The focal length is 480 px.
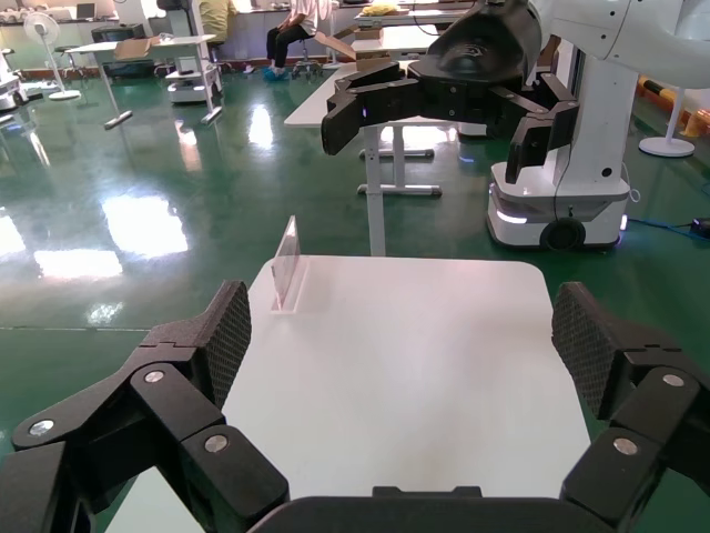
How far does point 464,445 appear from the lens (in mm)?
614

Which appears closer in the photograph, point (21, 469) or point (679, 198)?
point (21, 469)

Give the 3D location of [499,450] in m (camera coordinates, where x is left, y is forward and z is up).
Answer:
(-0.186, 0.607, -0.236)

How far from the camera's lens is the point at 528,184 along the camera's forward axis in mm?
1923

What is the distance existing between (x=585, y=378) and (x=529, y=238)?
197.9cm

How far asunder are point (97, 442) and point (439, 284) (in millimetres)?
838

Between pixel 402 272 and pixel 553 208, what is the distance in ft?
3.984

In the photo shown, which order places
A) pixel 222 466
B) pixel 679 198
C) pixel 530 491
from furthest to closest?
pixel 679 198
pixel 530 491
pixel 222 466

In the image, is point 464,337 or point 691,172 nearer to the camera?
point 464,337

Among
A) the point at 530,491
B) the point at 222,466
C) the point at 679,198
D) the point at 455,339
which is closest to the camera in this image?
the point at 222,466

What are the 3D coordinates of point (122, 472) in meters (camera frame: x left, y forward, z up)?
(0.050, 0.104, -0.044)

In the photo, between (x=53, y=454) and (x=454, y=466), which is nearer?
(x=53, y=454)

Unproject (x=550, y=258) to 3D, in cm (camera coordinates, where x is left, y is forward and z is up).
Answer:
(-80.6, 195.1, 3.4)

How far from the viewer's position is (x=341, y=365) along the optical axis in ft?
2.416

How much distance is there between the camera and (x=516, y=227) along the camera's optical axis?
1.972 m

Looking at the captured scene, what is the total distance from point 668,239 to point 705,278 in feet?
0.966

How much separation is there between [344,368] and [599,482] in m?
0.669

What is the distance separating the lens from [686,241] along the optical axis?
2.060 m

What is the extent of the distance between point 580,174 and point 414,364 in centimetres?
142.6

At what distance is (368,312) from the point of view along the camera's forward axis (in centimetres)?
84.2

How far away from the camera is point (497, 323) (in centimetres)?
81.4

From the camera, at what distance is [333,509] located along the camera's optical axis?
0.229ft

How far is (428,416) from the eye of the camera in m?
0.653
